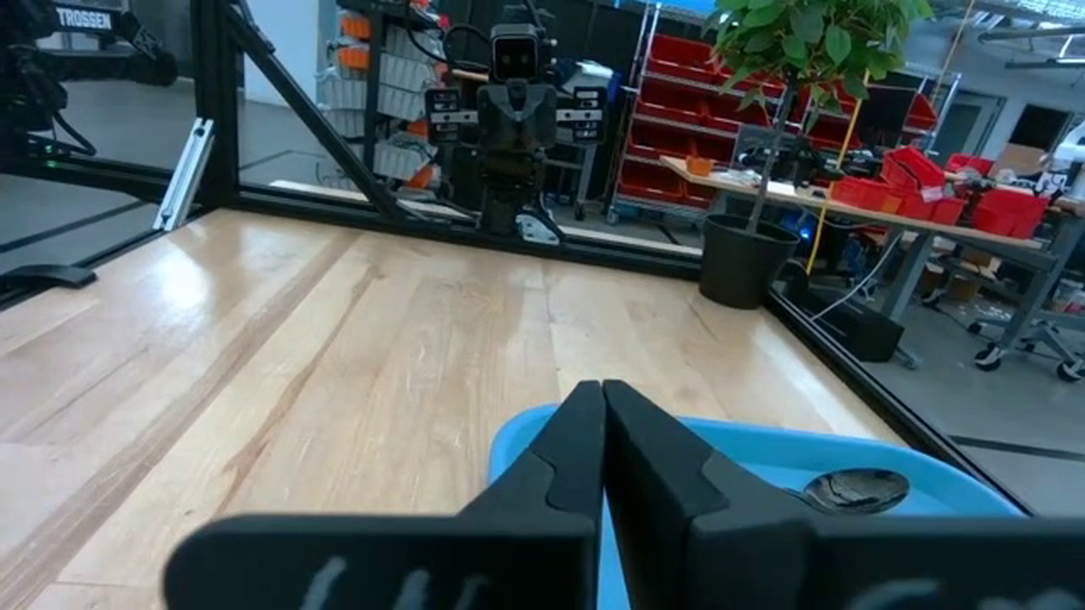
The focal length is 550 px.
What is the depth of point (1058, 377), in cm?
294.8
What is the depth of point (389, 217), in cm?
69.4
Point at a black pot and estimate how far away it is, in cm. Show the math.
Pixel: (743, 256)
Edges: (702, 254), (779, 272)
Size in the image = sqrt((779 - 702)^2 + (272 - 254)^2) = 79 px
Real size ≈ 9.3 cm
Depth = focal length * real size / size in the image = 550 * 9.3 / 79 = 64.7 cm
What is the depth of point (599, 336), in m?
0.533
